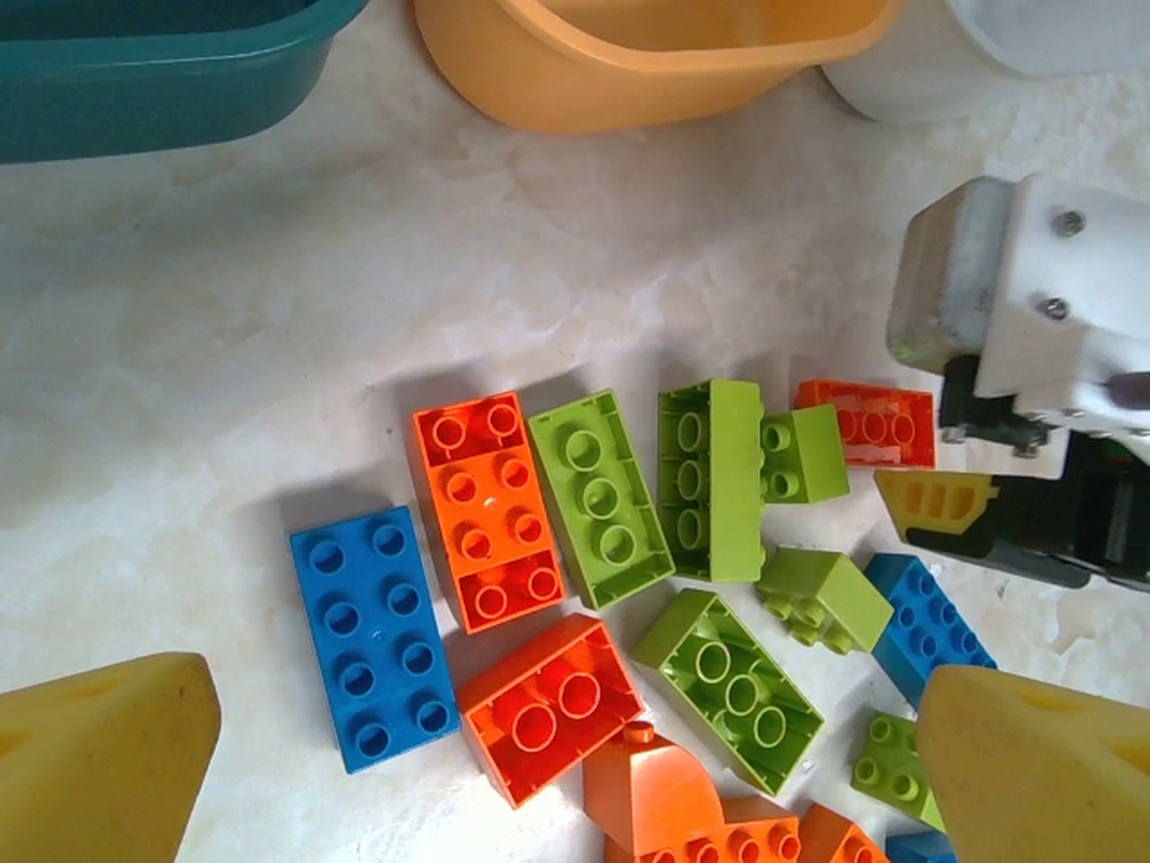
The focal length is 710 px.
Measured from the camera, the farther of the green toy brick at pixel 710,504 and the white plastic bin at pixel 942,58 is the white plastic bin.
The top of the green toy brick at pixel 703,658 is 0.023 metres above the work surface.
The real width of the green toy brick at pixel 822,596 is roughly 0.044 metres.
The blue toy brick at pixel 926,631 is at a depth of 0.265 metres.
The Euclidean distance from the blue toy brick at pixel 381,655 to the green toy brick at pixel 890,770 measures 0.195 metres.
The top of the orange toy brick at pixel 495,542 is 0.024 metres above the work surface.
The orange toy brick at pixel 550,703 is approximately 0.048 metres in width.
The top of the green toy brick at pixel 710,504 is 0.031 metres above the work surface.
